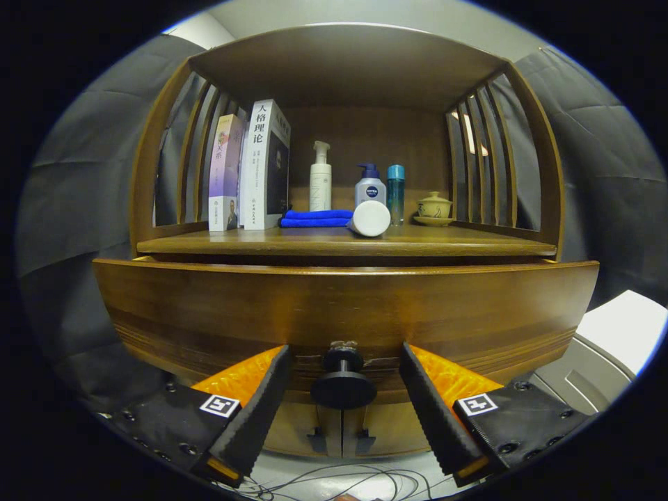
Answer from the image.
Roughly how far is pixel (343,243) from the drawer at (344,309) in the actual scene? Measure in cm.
7.5 cm.
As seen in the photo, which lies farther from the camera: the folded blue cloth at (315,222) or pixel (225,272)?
The folded blue cloth at (315,222).
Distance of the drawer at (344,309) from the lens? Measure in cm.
13.3 cm.
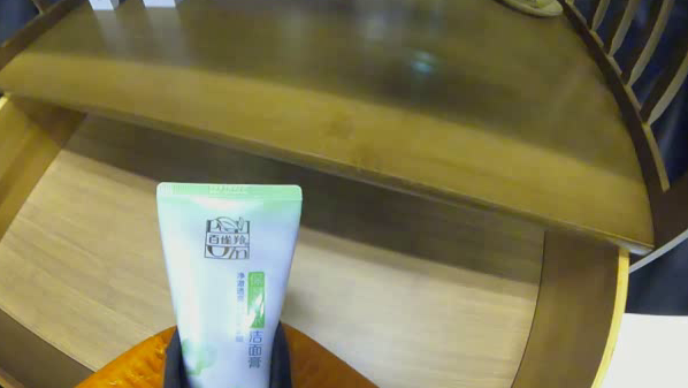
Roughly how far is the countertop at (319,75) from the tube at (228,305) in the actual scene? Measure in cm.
16.7 cm.
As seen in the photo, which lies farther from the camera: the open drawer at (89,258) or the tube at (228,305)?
The open drawer.
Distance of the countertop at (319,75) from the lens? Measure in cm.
22.0 cm.
